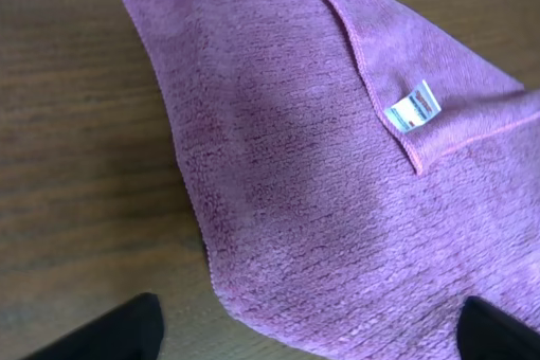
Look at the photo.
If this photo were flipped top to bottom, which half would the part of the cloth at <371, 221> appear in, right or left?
right

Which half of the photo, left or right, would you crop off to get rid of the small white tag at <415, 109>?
right

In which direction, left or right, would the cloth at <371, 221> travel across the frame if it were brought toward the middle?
left

